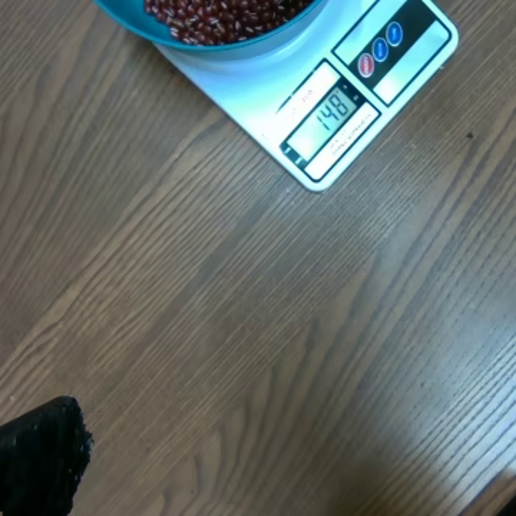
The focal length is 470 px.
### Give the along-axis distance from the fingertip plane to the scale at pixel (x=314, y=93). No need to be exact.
About 11 in

